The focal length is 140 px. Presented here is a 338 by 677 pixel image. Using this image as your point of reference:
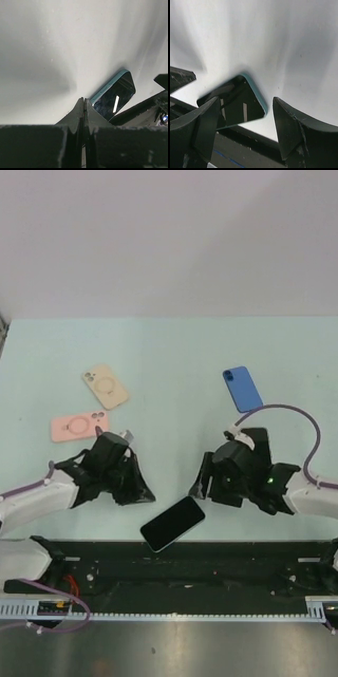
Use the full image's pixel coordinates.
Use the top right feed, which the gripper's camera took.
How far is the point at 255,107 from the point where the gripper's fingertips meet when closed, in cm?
4.9

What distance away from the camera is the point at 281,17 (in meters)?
0.143

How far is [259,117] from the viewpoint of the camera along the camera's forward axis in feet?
0.646

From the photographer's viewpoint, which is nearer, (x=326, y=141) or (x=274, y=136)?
(x=326, y=141)

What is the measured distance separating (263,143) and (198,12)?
0.231 meters

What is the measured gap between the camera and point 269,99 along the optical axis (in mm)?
187

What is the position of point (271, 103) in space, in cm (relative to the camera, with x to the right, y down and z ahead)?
(2.3, 2.6, 18.8)

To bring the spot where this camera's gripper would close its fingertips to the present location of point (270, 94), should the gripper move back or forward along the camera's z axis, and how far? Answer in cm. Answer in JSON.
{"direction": "forward", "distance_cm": 3.4}

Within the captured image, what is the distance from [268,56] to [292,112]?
84 mm

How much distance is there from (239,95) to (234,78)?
27mm

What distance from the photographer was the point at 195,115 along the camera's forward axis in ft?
0.298

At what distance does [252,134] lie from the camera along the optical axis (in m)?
0.237

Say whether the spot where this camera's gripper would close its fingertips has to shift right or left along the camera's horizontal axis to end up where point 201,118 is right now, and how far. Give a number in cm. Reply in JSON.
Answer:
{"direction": "left", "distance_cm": 2.6}

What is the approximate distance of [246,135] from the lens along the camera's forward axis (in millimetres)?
247

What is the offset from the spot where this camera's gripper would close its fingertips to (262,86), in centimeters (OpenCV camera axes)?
(2.1, -1.5, 3.5)

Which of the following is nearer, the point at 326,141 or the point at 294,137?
the point at 326,141

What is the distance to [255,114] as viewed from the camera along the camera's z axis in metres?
0.198

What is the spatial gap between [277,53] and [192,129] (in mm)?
120

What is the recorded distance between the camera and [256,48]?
0.170 meters

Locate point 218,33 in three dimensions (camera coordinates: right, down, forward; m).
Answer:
(-0.050, -0.071, 0.189)

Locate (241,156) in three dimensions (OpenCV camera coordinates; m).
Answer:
(-0.024, 0.142, 0.264)

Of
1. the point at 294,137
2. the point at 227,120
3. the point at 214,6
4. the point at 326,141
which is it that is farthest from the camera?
the point at 227,120

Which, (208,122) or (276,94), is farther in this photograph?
(276,94)

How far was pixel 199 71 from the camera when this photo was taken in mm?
239

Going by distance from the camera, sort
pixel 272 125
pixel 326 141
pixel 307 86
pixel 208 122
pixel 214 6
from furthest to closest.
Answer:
1. pixel 272 125
2. pixel 214 6
3. pixel 307 86
4. pixel 208 122
5. pixel 326 141

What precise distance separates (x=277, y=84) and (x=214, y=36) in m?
0.112

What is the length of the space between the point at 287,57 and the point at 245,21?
6.5 cm
